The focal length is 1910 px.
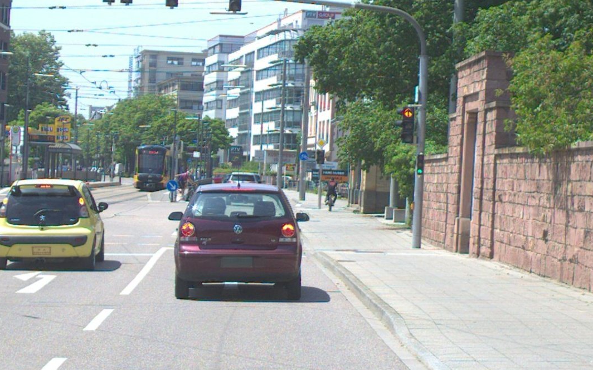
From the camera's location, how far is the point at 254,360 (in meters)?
15.8

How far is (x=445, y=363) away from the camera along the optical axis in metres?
15.6

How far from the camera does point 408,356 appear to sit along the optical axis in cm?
1639

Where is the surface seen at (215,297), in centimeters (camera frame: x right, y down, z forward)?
(-101, 139, 2366)

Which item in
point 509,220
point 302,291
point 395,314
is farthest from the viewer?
point 509,220

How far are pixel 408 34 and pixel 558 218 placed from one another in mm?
22740

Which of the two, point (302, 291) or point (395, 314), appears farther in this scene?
point (302, 291)

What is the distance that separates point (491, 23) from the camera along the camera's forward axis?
5010 centimetres

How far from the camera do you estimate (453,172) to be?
44.9 metres

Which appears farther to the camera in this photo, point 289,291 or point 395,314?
point 289,291

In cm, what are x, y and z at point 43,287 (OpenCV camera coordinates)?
(-335, 135, 2519)

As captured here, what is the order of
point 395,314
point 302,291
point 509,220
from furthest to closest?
point 509,220 → point 302,291 → point 395,314

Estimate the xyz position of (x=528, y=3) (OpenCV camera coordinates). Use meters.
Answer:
(5.86, -4.55, 48.44)

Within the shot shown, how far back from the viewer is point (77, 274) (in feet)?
91.6

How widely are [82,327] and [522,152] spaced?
15.7 metres

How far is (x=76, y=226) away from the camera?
30038 millimetres

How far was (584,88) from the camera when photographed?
90.4 ft

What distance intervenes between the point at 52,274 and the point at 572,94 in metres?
7.92

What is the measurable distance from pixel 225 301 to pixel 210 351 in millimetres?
6733

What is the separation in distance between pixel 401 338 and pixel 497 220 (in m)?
17.7

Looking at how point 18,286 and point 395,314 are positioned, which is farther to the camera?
point 18,286

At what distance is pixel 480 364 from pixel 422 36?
37.2 metres

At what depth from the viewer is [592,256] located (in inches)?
1015
